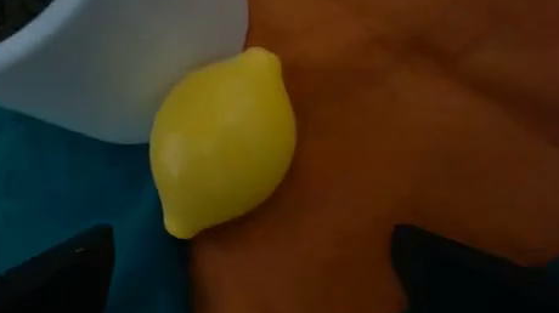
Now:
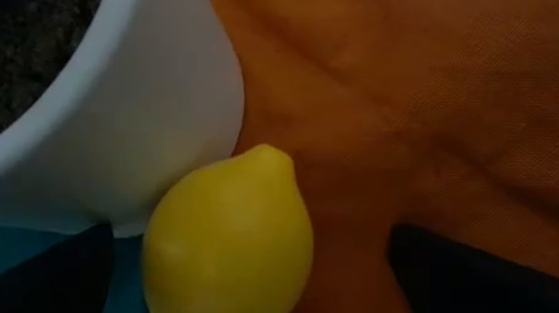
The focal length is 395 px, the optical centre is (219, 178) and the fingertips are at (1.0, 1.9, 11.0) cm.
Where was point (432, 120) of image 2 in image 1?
[410, 25]
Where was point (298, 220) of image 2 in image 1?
[283, 112]
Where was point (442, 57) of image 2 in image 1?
out of view
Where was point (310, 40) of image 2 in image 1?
out of view
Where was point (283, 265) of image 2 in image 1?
[270, 144]
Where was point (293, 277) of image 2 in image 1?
[280, 157]
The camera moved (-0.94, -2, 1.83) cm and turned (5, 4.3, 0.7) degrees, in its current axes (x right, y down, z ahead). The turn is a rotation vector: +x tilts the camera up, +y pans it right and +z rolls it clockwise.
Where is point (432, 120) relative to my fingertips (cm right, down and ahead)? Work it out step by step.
Match in image 1: (410, 25)
Lens distortion: small
Corrected for the turn = (410, 25) rotated by (-5, -4.3, -0.7) degrees = (368, 66)
Parallax in x = 368 - 432 = -64 px
Pixels from centre = 368 - 219 = 149 px
Depth = (focal length × move right - pixels from centre × move ahead) / parallax = (395 × (-0.94) - 149 × 1.83) / (-64) = (-371.3 - 272.67) / (-64) = -643.97 / (-64) = 10.1 cm
Right of the camera = (x - centre x) × depth / focal length = (432 - 219) × 10.1 / 395 = 5.4 cm
Down from the camera = (y - centre y) × depth / focal length = (120 - 178) × 10.1 / 395 = -1.5 cm
From the fingertips = (right, down, depth) - fingertips = (5.4, -1.5, 10.1) - (1.0, 1.9, 11.0) = (4.4, -3.4, -0.9) cm
Between the fingers? no
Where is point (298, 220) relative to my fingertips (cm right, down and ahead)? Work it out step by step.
Match in image 1: (283, 112)
Lens distortion: small
Corrected for the turn = (283, 112) rotated by (-5, -4.3, -0.7) degrees = (252, 147)
Parallax in y = 147 - 220 = -73 px
Pixels from centre = 147 - 178 = -31 px
Depth = (focal length × move down - pixels from centre × move ahead) / parallax = (395 × (-2) - (-31) × 1.83) / (-73) = (-790 - (-56.73)) / (-73) = -733.27 / (-73) = 10.0 cm
Right of the camera = (x - centre x) × depth / focal length = (298 - 219) × 10.0 / 395 = 2.0 cm
Down from the camera = (y - centre y) × depth / focal length = (220 - 178) × 10.0 / 395 = 1.1 cm
From the fingertips = (right, down, depth) - fingertips = (2.0, 1.1, 10.0) - (1.0, 1.9, 11.0) = (1.0, -0.8, -1.0) cm
Between the fingers? maybe
